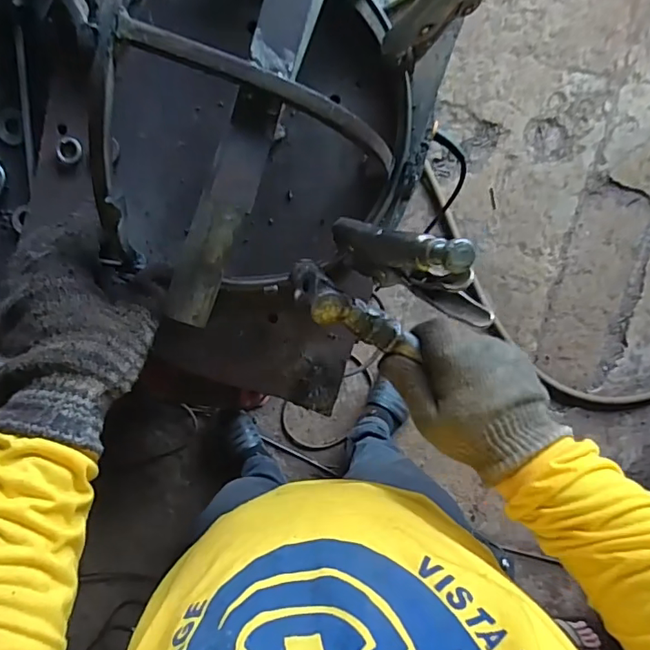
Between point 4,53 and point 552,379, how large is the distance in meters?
1.213

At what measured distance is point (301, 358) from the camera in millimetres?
414

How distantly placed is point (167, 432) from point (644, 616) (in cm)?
108.5

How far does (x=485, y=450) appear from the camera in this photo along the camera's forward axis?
1.250 feet

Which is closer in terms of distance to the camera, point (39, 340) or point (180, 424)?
point (39, 340)

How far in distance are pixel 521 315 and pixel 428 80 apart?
0.952m

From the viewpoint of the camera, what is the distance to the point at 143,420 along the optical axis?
46.78 inches

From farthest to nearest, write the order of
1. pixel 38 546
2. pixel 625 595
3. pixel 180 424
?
1. pixel 180 424
2. pixel 625 595
3. pixel 38 546

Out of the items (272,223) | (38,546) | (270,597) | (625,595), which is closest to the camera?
(270,597)

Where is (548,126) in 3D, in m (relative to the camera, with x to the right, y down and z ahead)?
(0.479, -0.409, 1.265)

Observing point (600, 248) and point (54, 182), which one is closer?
point (54, 182)

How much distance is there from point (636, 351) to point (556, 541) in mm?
1086

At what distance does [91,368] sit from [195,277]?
0.302 feet

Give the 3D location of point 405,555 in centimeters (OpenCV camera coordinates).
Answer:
(4.4, 13.2, 27.7)

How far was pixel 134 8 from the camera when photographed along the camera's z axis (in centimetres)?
41.7

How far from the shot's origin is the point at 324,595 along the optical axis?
0.240 metres

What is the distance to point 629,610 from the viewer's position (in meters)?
0.312

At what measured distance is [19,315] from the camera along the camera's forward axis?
1.104 feet

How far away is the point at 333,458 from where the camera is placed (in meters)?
1.232

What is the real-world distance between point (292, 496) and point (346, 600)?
0.386ft

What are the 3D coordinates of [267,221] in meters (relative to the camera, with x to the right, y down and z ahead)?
(-0.046, -0.073, 0.413)

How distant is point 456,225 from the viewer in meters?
1.254

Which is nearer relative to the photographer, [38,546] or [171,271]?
[38,546]
